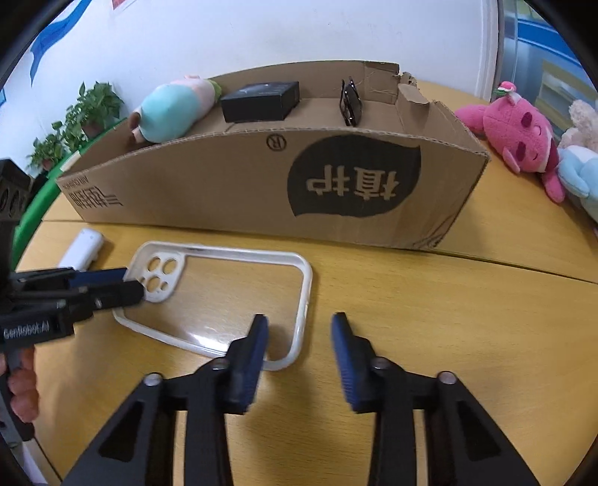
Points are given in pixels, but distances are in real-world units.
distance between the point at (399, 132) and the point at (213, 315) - 11.6 inches
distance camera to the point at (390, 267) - 5.7 inches
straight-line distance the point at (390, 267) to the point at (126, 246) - 9.5 inches
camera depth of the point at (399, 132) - 9.6 inches
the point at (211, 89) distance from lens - 12.5 inches
